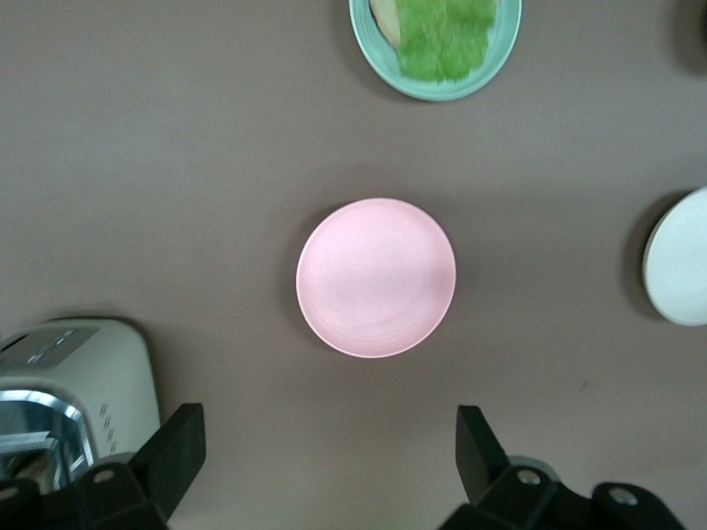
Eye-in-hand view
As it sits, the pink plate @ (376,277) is 0.8 inches tall.
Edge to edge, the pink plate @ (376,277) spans 7.8 inches.
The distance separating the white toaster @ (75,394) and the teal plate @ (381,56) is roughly 17.6 inches.
